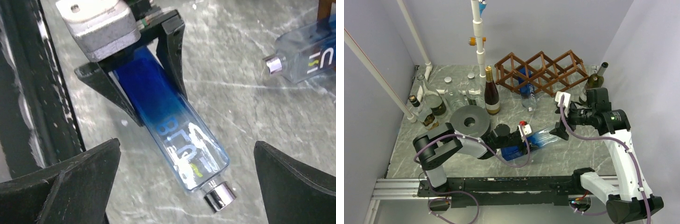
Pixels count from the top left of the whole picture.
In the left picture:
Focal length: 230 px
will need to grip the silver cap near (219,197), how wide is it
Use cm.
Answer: 2.7 cm.
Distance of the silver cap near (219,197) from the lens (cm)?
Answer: 23.4 cm.
